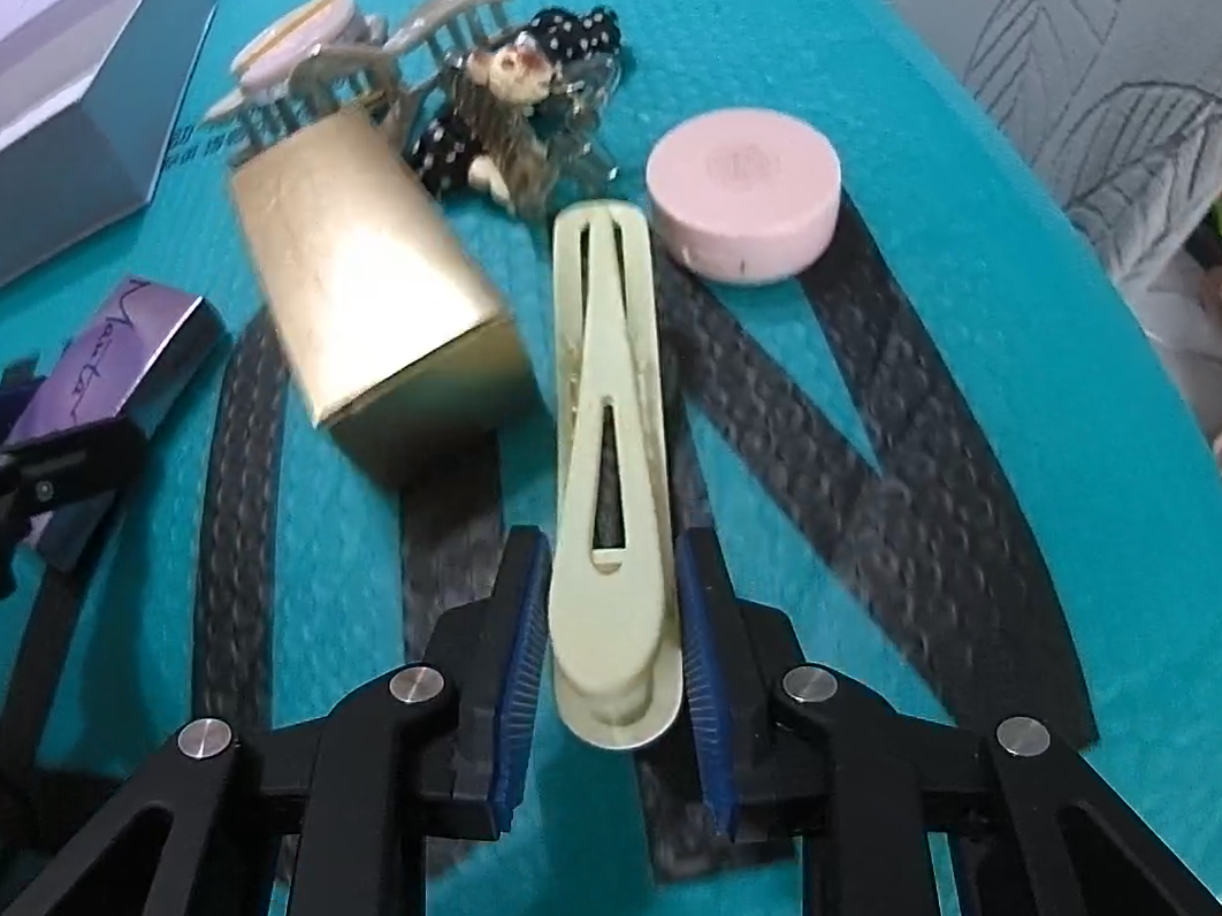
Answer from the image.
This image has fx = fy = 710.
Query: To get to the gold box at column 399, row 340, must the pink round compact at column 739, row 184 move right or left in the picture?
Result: left
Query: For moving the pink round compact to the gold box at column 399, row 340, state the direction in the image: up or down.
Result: down
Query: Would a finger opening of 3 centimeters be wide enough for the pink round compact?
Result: nope
